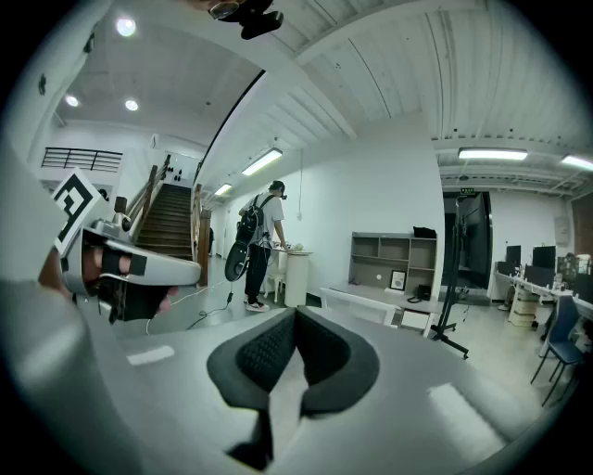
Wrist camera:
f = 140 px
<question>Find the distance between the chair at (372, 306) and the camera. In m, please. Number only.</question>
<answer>0.63</answer>
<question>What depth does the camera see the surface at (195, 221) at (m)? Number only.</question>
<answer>3.01</answer>
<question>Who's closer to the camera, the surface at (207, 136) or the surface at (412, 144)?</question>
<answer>surface at (412, 144)</answer>
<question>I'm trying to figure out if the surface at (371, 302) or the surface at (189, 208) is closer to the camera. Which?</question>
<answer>surface at (371, 302)</answer>
